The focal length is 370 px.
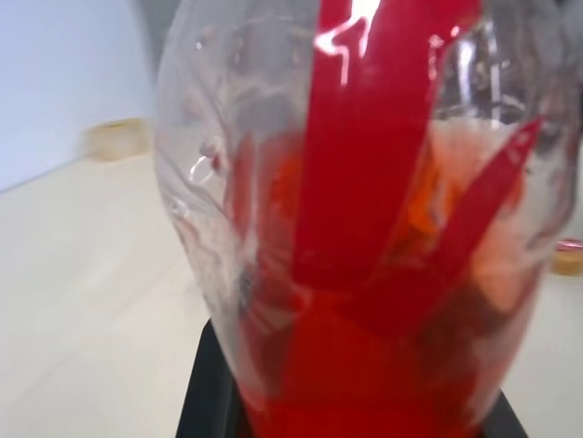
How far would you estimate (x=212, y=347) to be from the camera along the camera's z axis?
65mm

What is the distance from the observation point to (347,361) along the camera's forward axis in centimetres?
6.0

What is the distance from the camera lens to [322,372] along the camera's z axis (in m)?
0.058

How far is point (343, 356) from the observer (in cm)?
6.0
